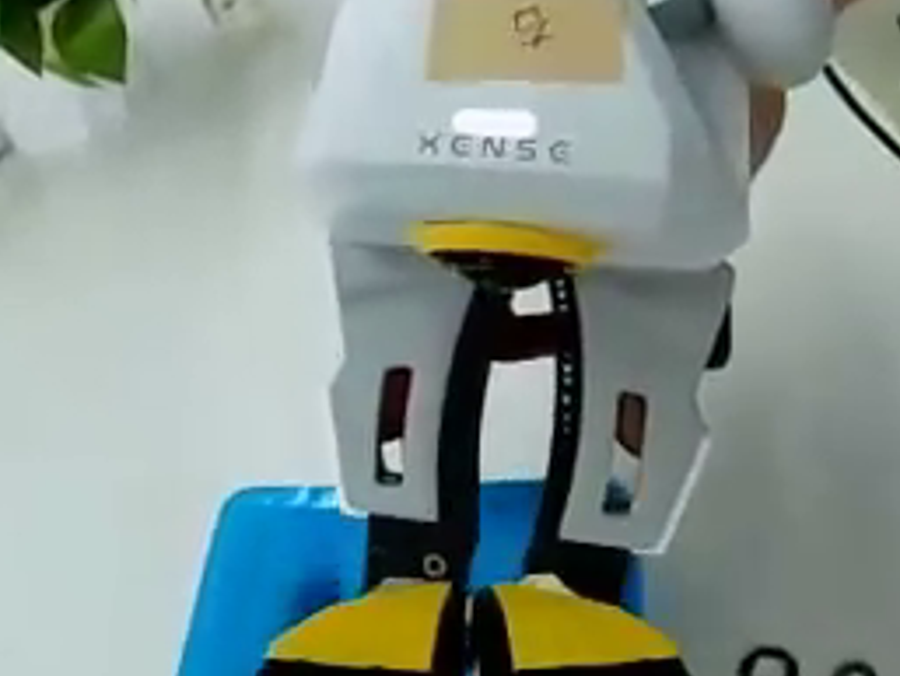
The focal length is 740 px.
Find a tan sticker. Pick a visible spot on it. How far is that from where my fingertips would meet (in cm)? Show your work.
Where the fingertips would meet: at (486, 600), depth ≈ 11.6 cm
Tan sticker: at (495, 29), depth ≈ 9.5 cm
Forward = object depth − fingertip depth = 9.5 − 11.6 = -2.1 cm
Right of the fingertips ≈ 0.0 cm
Down from the fingertips ≈ -8.8 cm
Distance = √(forward² + right² + down²) = √((-2.1)² + 0.0² + (-8.8)²) = 9.0 cm
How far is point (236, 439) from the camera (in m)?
0.296
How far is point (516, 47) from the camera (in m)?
0.094
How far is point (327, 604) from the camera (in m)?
0.227
